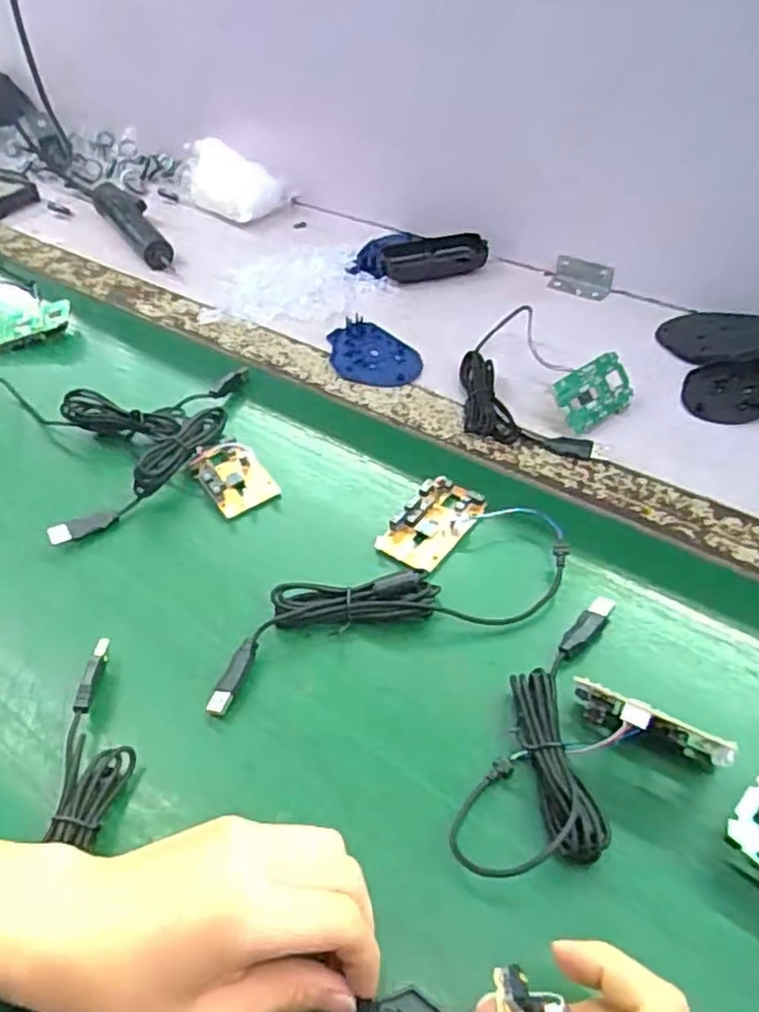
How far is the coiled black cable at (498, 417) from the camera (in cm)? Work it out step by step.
Edges: (517, 307), (588, 461)
Physical span ~ 14.2 cm
Apparent span = sqrt((588 - 517)**2 + (461 - 307)**2) = 170 px
Focal length ~ 710 px
Depth = focal length * physical span / apparent span = 710 * 14.2 / 170 = 59.3 cm
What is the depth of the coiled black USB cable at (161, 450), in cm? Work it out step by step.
Edges: (49, 541), (246, 370)
Physical span ~ 20.6 cm
Apparent span = sqrt((246 - 49)**2 + (541 - 370)**2) = 261 px
Depth = focal length * physical span / apparent span = 710 * 20.6 / 261 = 56.0 cm
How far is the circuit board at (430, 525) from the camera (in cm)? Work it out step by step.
Edges: (463, 487), (398, 563)
Physical span ~ 7.0 cm
Apparent span = sqrt((463 - 398)**2 + (563 - 487)**2) = 100 px
Depth = focal length * physical span / apparent span = 710 * 7.0 / 100 = 49.7 cm
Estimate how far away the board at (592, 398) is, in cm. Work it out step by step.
Edges: (558, 408), (626, 372)
Physical span ~ 6.1 cm
Apparent span = sqrt((626 - 558)**2 + (408 - 372)**2) = 77 px
Depth = focal length * physical span / apparent span = 710 * 6.1 / 77 = 56.2 cm
